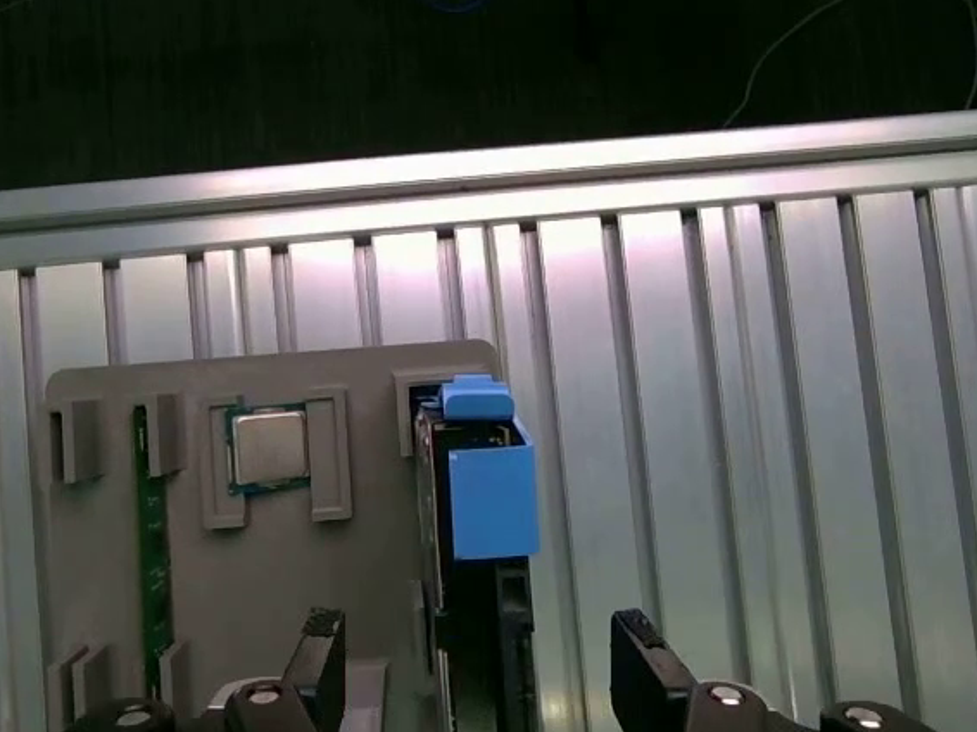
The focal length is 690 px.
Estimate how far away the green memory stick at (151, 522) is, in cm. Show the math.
True size ~ 10.9 cm
Opposite edges: (147, 426), (160, 683)
Size in pixels = sqrt((160 - 147)**2 + (683 - 426)**2) = 257 px
Depth = focal length * true size / size in pixels = 690 * 10.9 / 257 = 29.3 cm
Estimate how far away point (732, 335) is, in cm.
32.8
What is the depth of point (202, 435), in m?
0.300
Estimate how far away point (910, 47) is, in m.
1.204
